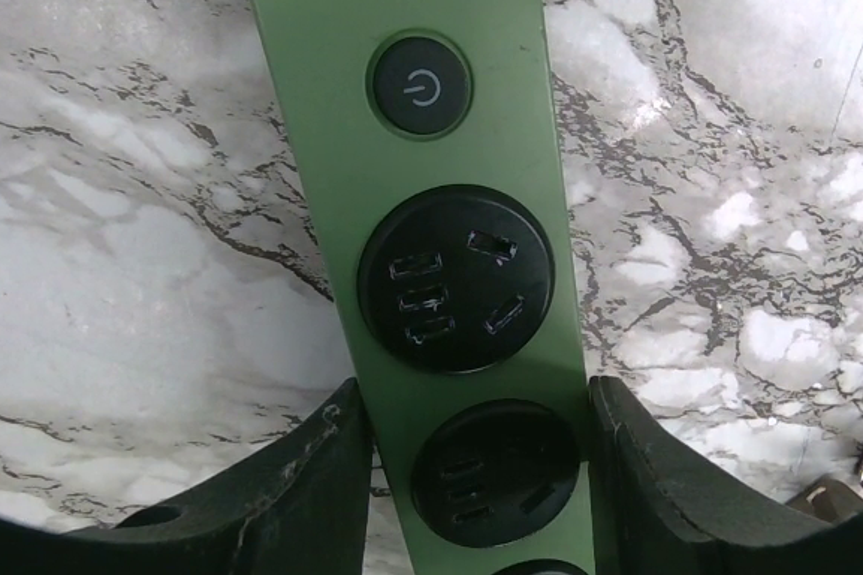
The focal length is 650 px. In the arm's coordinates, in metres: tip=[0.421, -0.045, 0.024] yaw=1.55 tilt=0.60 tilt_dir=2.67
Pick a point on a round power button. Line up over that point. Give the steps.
Round power button: at (418, 74)
Where the gripper would land: (487, 391)
Error right in the picture: about -0.016 m
Error up in the picture: about 0.069 m
Picture right, in the arm's axes = (cos(yaw), sin(yaw)) = (cos(1.55), sin(1.55)) = (0.021, 1.000)
Picture up, in the arm's axes = (-sin(yaw), cos(yaw)) = (-1.000, 0.021)
Move = error right * picture right + error up * picture up = -0.016 * (0.021, 1.000) + 0.069 * (-1.000, 0.021) = (-0.069, -0.015) m
Target = tip + move = (0.421, -0.045) + (-0.069, -0.015) = (0.352, -0.060) m
Length of the move = sqrt((-0.069)^2 + (-0.015)^2) = 0.071 m
Lined up already (within 0.02 m)? 0.071 >= 0.02, so no
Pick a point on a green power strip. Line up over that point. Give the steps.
Green power strip: at (400, 24)
Where the gripper would land: (487, 391)
Error right in the picture: about -0.020 m
Error up in the picture: about 0.076 m
Picture right, in the arm's axes = (cos(yaw), sin(yaw)) = (cos(1.55), sin(1.55)) = (0.021, 1.000)
Picture up, in the arm's axes = (-sin(yaw), cos(yaw)) = (-1.000, 0.021)
Move = error right * picture right + error up * picture up = -0.020 * (0.021, 1.000) + 0.076 * (-1.000, 0.021) = (-0.076, -0.018) m
Target = tip + move = (0.421, -0.045) + (-0.076, -0.018) = (0.345, -0.063) m
Length of the move = sqrt((-0.076)^2 + (-0.018)^2) = 0.078 m
Lined up already (within 0.02 m)? 0.078 >= 0.02, so no
